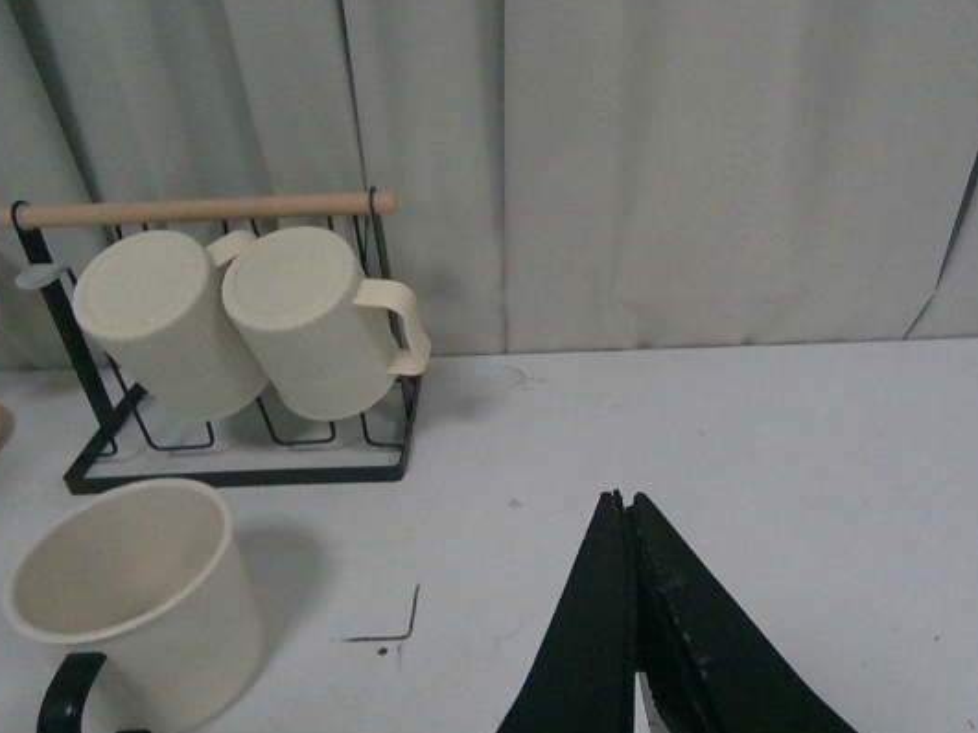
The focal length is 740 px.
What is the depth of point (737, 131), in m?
0.495
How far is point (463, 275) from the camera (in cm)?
56.2
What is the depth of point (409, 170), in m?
0.499
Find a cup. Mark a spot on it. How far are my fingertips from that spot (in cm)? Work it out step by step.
Where the fingertips would meet: at (592, 506), depth ≈ 10.0 cm
Cup: at (128, 599), depth ≈ 37.5 cm
Forward = object depth - fingertip depth = 37.5 - 10.0 = 27.5 cm
Right of the fingertips ≈ -21.8 cm
Down from the fingertips ≈ 11.0 cm
Straight-line distance = sqrt(forward^2 + right^2 + down^2) = sqrt(27.5^2 + (-21.8)^2 + 11.0^2) = 36.8 cm
